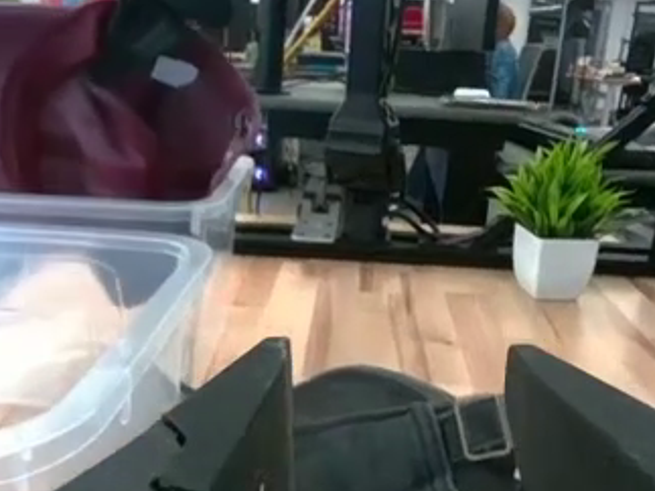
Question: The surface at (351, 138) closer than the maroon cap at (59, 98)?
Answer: Nope

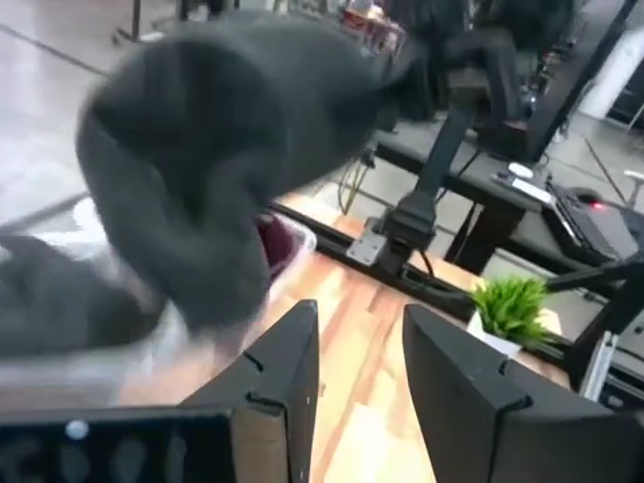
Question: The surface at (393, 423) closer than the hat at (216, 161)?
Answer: Nope

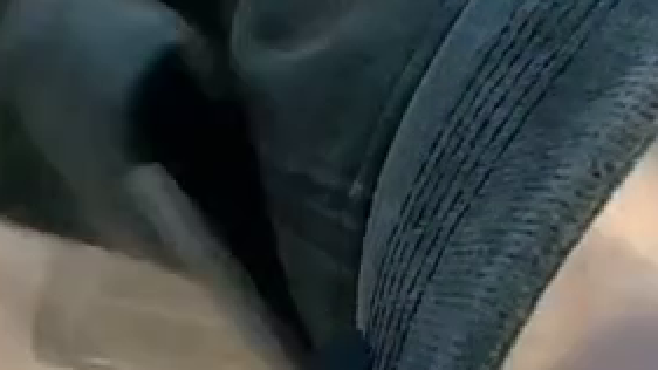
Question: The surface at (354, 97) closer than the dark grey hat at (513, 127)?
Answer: Nope

